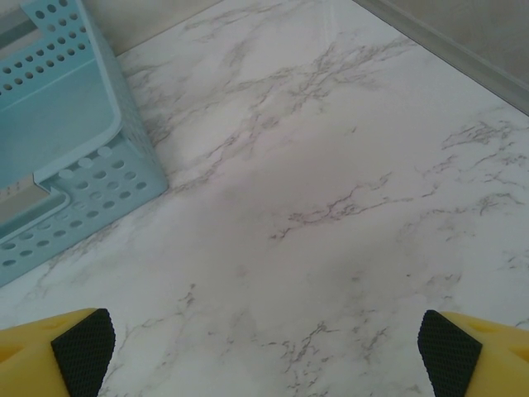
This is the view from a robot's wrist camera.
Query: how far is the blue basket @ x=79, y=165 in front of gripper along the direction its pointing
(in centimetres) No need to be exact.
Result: 13
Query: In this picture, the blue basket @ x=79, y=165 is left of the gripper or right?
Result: left
